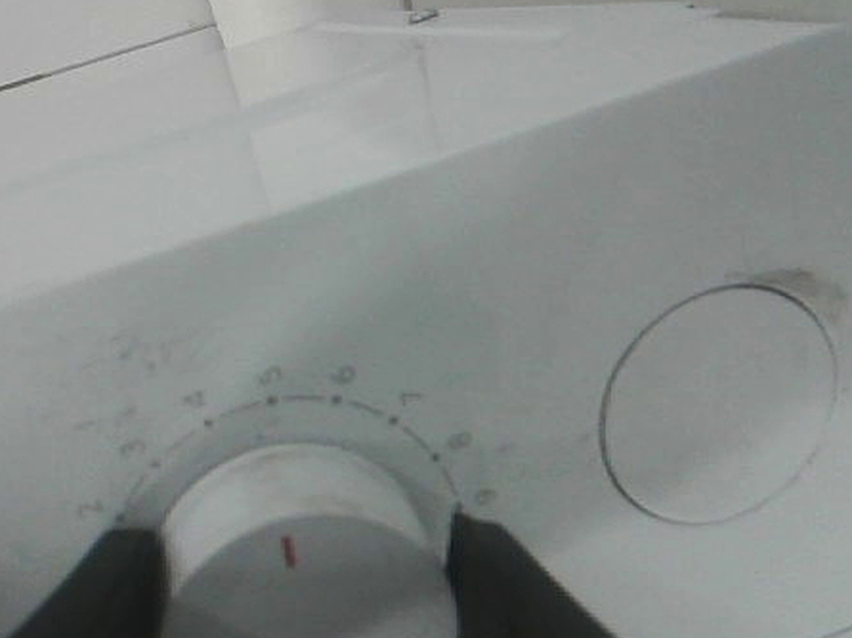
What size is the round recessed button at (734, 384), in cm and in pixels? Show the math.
True size ≈ 3.5 cm
Endpoints: (637, 506), (801, 300)
Size in pixels = sqrt((801 - 637)^2 + (506 - 300)^2) = 263 px
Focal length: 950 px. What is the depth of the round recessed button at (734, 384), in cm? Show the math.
Depth = focal length * true size / size in pixels = 950 * 3.5 / 263 = 12.6 cm
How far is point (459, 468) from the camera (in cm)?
12.7
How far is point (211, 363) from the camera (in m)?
0.12
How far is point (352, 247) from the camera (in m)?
0.12
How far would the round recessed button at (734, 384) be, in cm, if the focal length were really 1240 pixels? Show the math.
Depth = focal length * true size / size in pixels = 1240 * 3.5 / 263 = 16.5 cm
